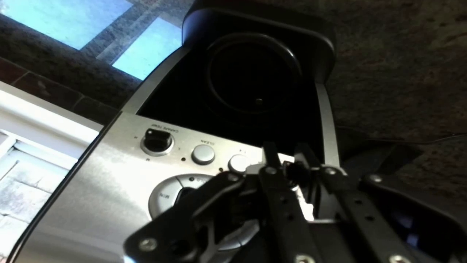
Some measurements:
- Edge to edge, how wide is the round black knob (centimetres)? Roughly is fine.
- 2 cm
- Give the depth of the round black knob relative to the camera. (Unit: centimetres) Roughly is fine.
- 17 cm
